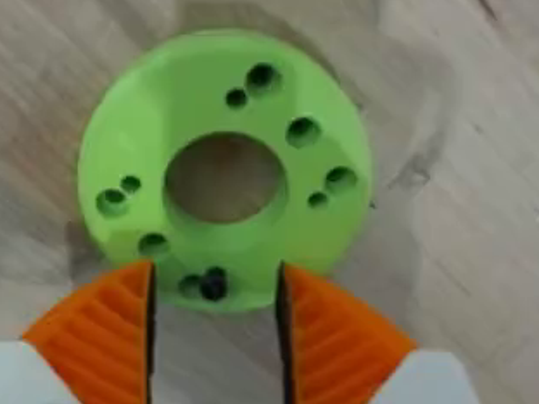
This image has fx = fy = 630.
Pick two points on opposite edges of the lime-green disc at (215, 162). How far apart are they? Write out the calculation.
True size ≈ 9.0 cm
Endpoints: (110, 87), (342, 253)
Size in the image = √((342 − 110)² + (253 − 87)²) = 285 px
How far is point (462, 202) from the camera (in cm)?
21.2
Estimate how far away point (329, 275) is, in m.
0.225
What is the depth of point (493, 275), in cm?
22.7
